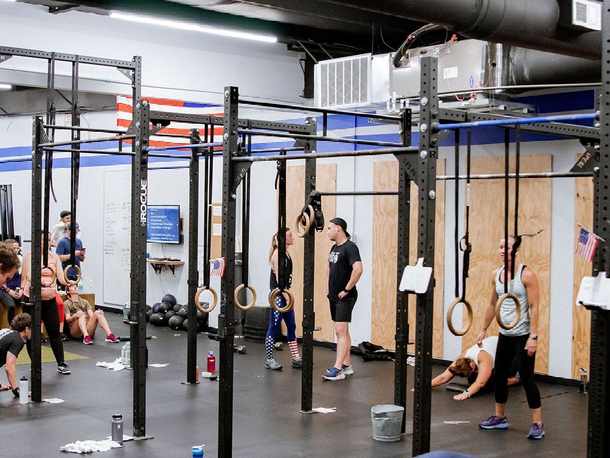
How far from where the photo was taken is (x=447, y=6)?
484 centimetres

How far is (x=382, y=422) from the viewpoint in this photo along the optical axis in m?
5.95

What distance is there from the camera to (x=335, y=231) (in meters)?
8.07

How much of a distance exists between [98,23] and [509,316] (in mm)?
6172

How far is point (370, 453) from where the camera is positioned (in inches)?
224

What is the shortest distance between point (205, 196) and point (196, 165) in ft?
4.40

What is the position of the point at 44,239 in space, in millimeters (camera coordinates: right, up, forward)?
(-2179, -87, 6713)

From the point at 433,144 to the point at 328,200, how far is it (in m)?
6.13

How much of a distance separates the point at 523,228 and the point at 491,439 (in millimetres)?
2950

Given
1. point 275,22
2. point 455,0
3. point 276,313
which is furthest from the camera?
point 275,22

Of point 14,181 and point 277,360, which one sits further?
point 14,181

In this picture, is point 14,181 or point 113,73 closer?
point 113,73

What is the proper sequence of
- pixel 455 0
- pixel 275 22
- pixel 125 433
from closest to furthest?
1. pixel 455 0
2. pixel 125 433
3. pixel 275 22

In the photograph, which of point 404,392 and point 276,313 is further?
point 276,313

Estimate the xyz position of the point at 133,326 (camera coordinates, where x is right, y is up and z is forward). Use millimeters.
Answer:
(-1267, -721, 5953)

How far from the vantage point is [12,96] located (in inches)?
643

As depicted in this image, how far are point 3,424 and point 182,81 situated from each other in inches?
224

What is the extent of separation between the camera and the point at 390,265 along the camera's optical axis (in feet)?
31.6

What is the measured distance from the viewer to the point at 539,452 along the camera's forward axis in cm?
580

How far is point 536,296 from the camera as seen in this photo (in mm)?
6091

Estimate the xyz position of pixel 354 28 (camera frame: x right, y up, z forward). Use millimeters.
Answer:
(662, 2679, 10876)

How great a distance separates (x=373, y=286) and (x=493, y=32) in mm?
4968

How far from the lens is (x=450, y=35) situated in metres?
9.40
